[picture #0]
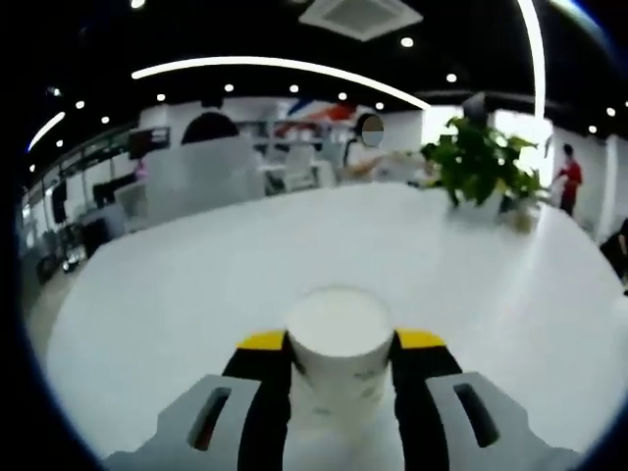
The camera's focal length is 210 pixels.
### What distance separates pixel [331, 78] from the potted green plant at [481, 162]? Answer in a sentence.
Pixel [331, 78] and the potted green plant at [481, 162] sit about 231.6 inches from each other.

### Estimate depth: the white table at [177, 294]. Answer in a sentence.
Along the camera's viewing axis, the white table at [177, 294] is 8.9 inches out.

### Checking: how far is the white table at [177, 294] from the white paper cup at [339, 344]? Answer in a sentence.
The straight-line distance between the white table at [177, 294] and the white paper cup at [339, 344] is 10.5 inches.

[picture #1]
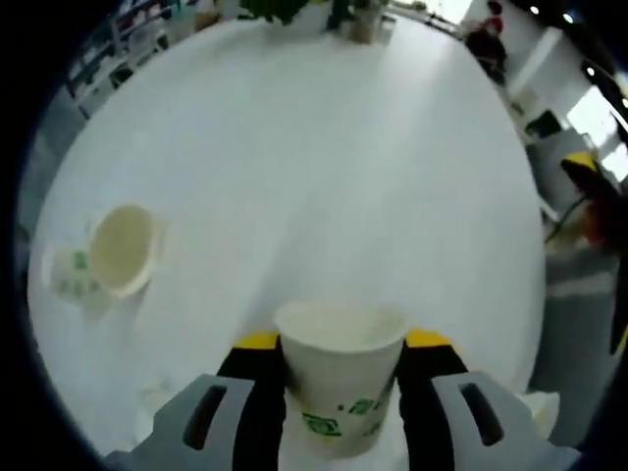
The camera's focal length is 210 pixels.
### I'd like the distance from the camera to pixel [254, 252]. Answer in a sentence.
Pixel [254, 252] sits 5.9 inches from the camera.

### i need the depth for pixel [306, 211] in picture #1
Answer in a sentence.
The camera is separated from pixel [306, 211] in picture #1 by 6.5 inches.

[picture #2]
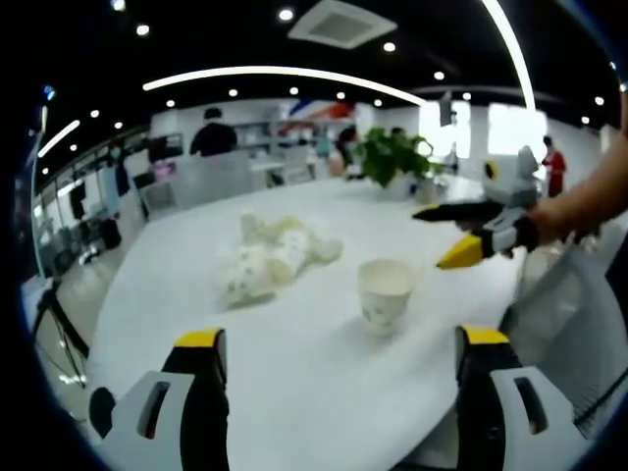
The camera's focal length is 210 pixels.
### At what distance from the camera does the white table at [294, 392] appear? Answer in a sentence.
The image puts the white table at [294, 392] at a depth of 7.0 inches.

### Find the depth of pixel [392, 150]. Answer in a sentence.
The depth at pixel [392, 150] is 28.2 inches.

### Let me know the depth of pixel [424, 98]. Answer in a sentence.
Pixel [424, 98] is at a depth of 180.2 inches.

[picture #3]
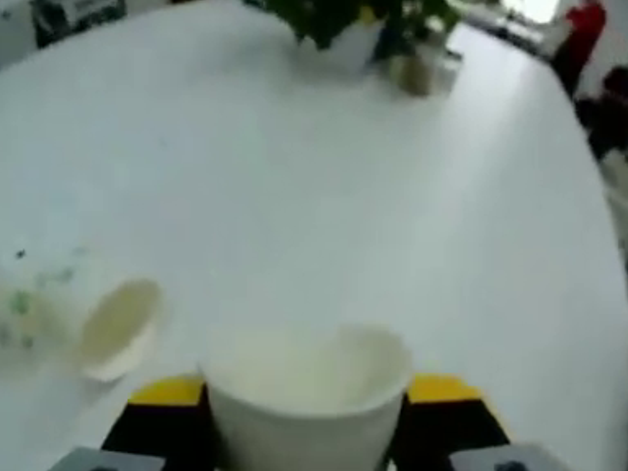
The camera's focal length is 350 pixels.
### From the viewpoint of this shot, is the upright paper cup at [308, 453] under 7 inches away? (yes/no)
Yes.

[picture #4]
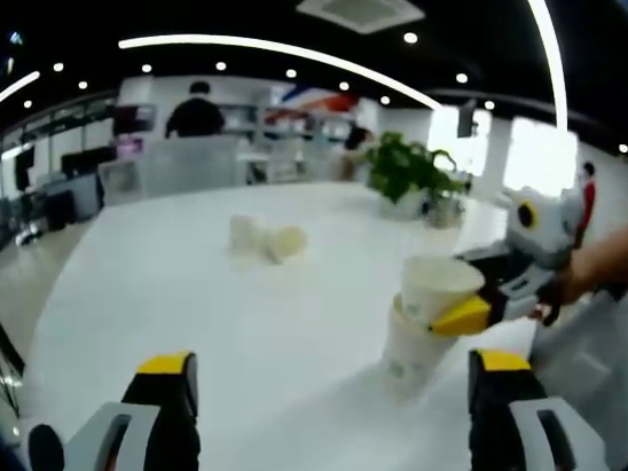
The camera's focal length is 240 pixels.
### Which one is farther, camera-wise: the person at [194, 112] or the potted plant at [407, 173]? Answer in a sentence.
Between the person at [194, 112] and the potted plant at [407, 173], the more distant from the lens is the person.

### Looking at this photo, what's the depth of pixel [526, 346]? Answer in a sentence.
Pixel [526, 346] lies at roughly 9.7 inches from the camera.

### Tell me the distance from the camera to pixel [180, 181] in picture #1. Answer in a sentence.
The depth of pixel [180, 181] in picture #1 is 6.3 inches.

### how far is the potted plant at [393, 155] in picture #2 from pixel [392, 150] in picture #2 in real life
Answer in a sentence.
In the real scene, pixel [392, 150] in picture #2 and the potted plant at [393, 155] in picture #2 are separated by 0.8 inches, point to point.

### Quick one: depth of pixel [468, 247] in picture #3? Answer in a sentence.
The range from the camera to pixel [468, 247] in picture #3 is 13.1 inches.

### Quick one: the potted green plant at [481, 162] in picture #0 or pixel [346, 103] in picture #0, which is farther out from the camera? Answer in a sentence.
Of pixel [346, 103] in picture #0 and the potted green plant at [481, 162] in picture #0, the one farther from the camera is pixel [346, 103] in picture #0.

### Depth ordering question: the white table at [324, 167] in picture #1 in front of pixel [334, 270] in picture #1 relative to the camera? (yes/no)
No.

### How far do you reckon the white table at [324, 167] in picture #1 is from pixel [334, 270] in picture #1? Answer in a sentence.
The straight-line distance between the white table at [324, 167] in picture #1 and pixel [334, 270] in picture #1 is 3.7 inches.

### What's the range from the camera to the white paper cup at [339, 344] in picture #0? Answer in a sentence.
The camera sees the white paper cup at [339, 344] in picture #0 at a depth of 3.3 inches.

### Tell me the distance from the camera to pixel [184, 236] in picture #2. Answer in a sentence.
In camera coordinates, pixel [184, 236] in picture #2 has a depth of 22.7 inches.

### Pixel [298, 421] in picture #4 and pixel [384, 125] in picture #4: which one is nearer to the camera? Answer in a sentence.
In the depth comparison of pixel [298, 421] in picture #4 and pixel [384, 125] in picture #4, the closer one is pixel [298, 421] in picture #4.

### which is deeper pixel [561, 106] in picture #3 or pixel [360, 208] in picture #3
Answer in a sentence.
Comparing how far pixel [561, 106] in picture #3 and pixel [360, 208] in picture #3 are from the camera, the farther is pixel [561, 106] in picture #3.

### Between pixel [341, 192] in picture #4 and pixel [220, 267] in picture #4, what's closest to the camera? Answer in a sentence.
Depth-wise, of pixel [341, 192] in picture #4 and pixel [220, 267] in picture #4, the nearer is pixel [220, 267] in picture #4.

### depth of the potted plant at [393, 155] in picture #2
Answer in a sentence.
The image puts the potted plant at [393, 155] in picture #2 at a depth of 28.7 inches.

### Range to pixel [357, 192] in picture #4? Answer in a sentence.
The distance from the camera to pixel [357, 192] in picture #4 is 48.0 inches.

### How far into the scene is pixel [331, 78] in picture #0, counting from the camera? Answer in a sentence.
From the lens, pixel [331, 78] in picture #0 is about 174.6 inches away.

